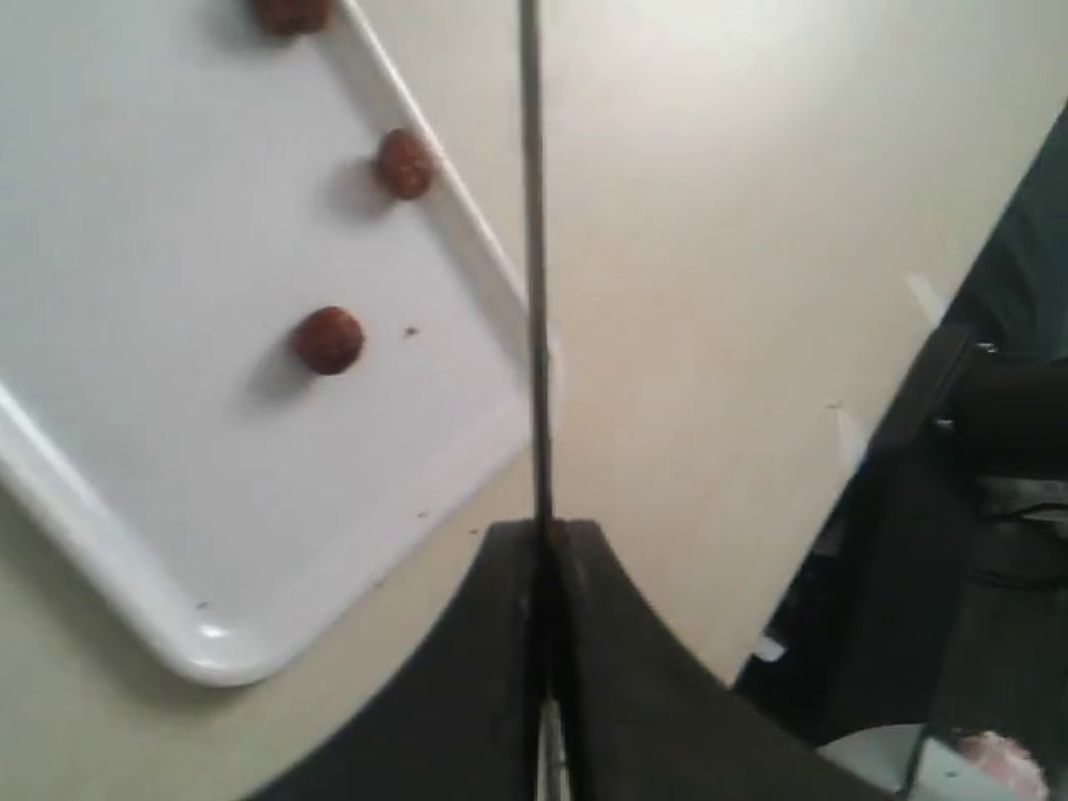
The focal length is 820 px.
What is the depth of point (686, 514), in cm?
40.9
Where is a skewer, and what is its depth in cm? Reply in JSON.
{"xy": [531, 252], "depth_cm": 35.8}
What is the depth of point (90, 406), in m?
0.262
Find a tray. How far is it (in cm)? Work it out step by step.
Position in the image: (151, 217)
Endpoints: (264, 39), (264, 676)
Span in the image = 676 - 39 = 637 px
Real span ≈ 22.4 cm
Distance from the camera = focal length × real span / span in the image = 820 × 22.4 / 637 = 28.8 cm
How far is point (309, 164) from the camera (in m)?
0.305
